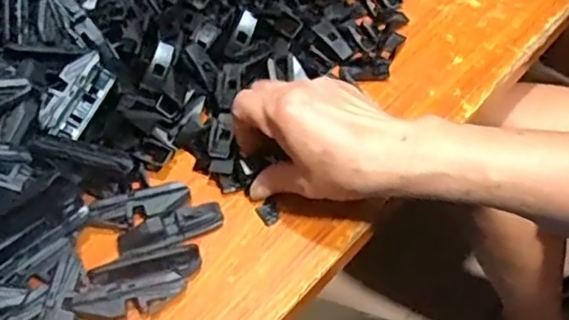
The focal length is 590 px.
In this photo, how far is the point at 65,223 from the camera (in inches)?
16.08

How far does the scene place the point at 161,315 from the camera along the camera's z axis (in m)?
0.392

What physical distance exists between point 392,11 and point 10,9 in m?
0.329

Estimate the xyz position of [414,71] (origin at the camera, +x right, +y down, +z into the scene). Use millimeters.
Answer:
(110, -75, 505)

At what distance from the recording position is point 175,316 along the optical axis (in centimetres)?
39.1

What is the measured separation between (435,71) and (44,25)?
0.326 metres

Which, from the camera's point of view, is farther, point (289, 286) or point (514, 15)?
point (514, 15)

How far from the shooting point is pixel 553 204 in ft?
1.127

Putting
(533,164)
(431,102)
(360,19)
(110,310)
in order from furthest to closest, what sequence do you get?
(360,19) → (431,102) → (110,310) → (533,164)

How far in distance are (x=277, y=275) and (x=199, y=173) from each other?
0.340 feet

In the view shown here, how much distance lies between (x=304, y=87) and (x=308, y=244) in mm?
113

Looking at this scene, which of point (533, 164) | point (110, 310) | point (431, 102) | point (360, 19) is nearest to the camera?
point (533, 164)

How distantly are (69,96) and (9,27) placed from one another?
0.095 metres

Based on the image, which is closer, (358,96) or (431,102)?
(358,96)

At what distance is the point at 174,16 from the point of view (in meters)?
0.505

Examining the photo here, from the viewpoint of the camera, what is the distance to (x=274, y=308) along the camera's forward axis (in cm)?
39.3

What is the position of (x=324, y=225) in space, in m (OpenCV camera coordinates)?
(0.029, 0.048, 0.428)

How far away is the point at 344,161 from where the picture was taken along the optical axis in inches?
14.39

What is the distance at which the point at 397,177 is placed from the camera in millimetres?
358

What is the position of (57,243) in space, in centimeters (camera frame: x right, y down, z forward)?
(-15.4, 5.7, 40.1)

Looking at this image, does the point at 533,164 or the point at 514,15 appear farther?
the point at 514,15

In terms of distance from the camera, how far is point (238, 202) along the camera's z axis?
0.440m

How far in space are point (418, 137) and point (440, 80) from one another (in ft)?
0.512
